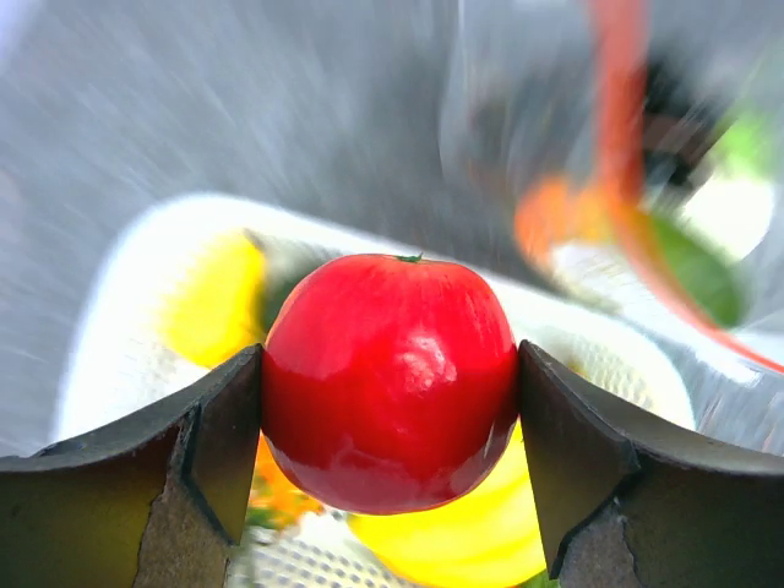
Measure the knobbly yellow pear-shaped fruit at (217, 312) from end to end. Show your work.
Physical size ~ 8.8 cm
Edge pixels: (186, 358), (261, 251)
Size in pixels = sqrt((261 - 186)**2 + (358 - 251)**2) = 131 px
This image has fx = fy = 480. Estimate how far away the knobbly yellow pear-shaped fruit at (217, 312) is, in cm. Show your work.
Distance from the camera = focal length * physical size / size in pixels = 480 * 8.8 / 131 = 32.2 cm
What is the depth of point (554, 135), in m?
0.36
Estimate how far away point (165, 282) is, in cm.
33.3
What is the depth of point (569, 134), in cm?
36.3
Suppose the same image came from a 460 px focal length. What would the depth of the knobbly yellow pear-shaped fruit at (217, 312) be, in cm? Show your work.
Distance from the camera = focal length * physical size / size in pixels = 460 * 8.8 / 131 = 30.9 cm
